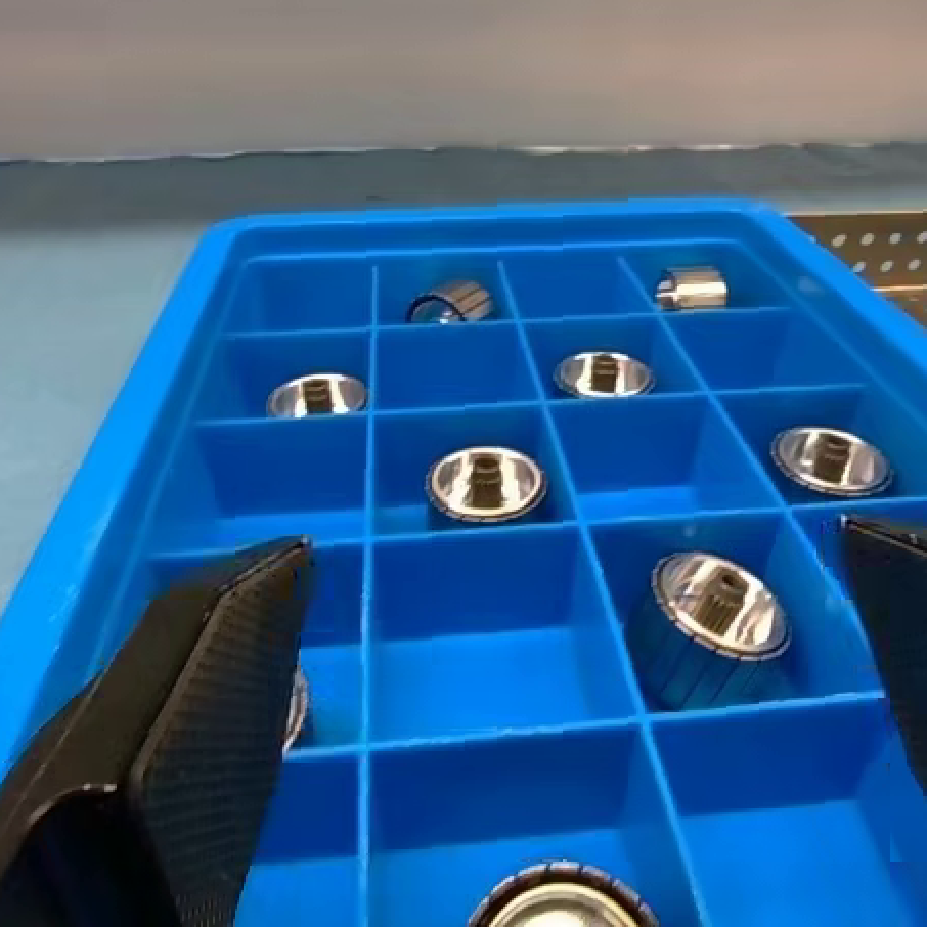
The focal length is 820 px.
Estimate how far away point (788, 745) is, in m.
0.154
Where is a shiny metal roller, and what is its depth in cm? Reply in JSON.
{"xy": [709, 635], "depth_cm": 17.3}
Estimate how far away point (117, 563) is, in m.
0.163
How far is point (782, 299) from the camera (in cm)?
29.4
